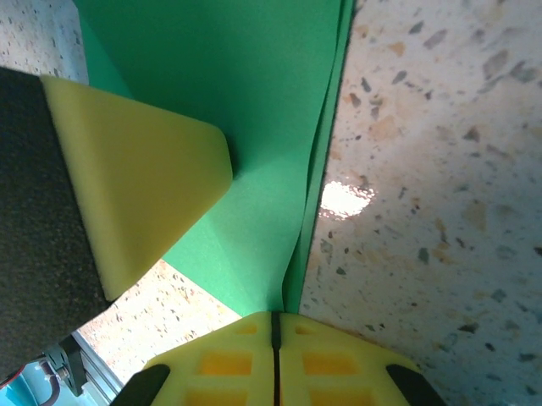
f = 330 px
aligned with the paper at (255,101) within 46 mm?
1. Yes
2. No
2

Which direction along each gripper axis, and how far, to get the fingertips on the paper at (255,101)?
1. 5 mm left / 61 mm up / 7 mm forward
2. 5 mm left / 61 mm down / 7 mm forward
1

